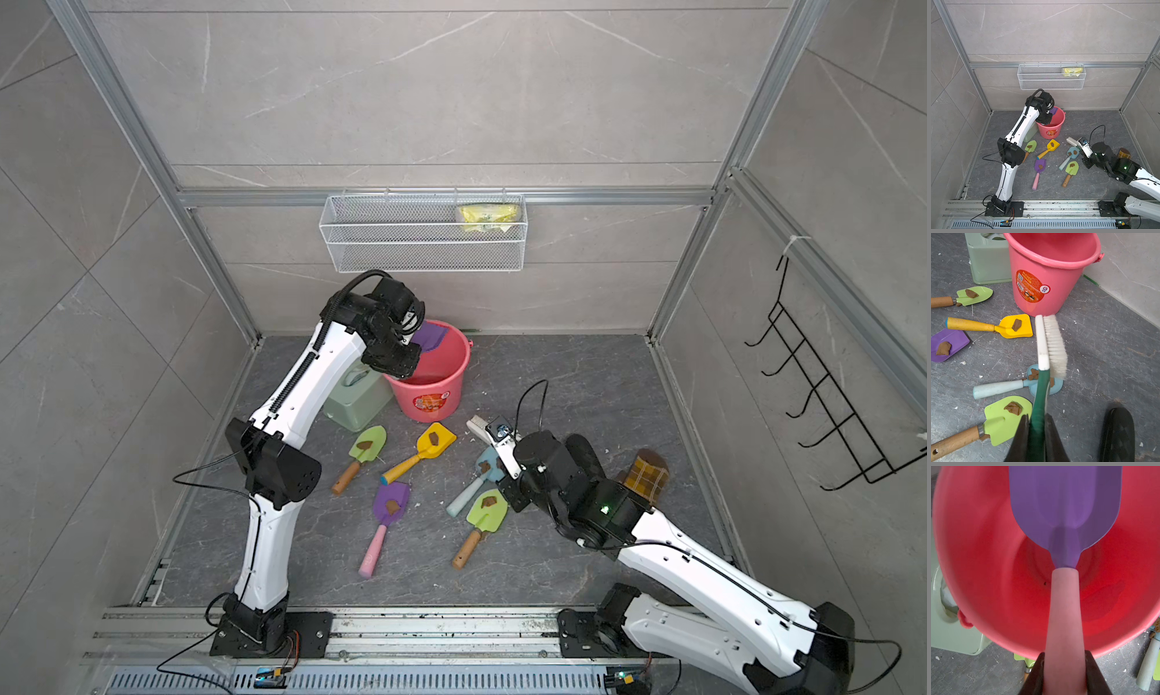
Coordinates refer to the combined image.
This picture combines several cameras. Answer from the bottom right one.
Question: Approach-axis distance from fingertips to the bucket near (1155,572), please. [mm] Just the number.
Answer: 57

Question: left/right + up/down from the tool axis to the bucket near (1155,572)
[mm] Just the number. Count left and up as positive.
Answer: -86, 38

